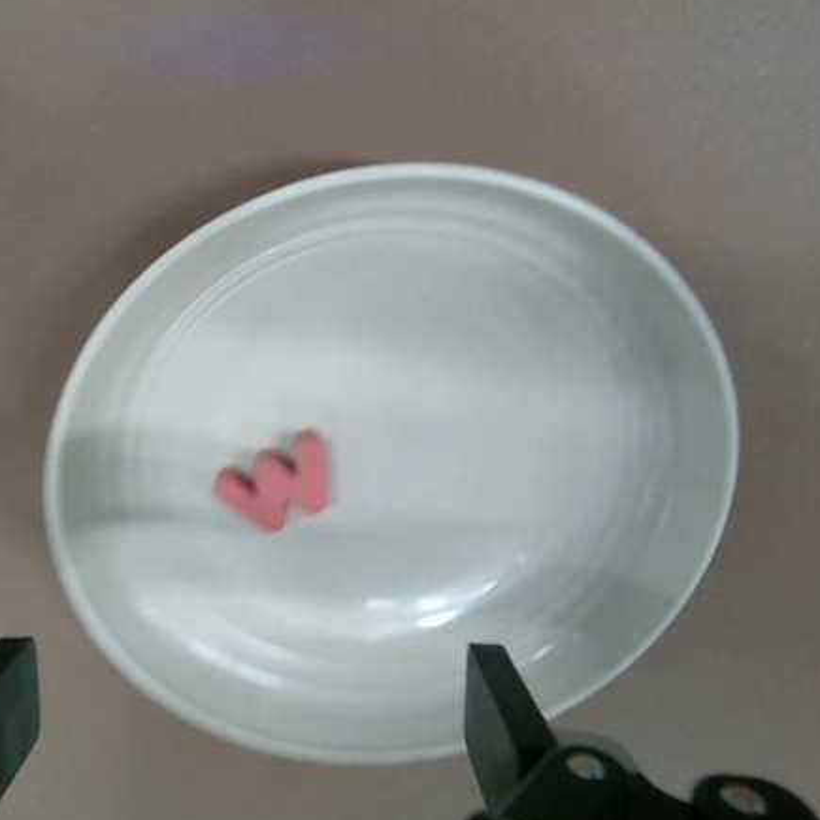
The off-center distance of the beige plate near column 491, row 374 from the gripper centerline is 7 cm to the right.
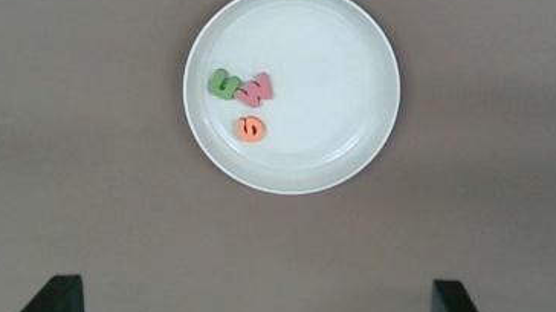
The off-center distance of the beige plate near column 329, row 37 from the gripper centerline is 4 cm to the right.
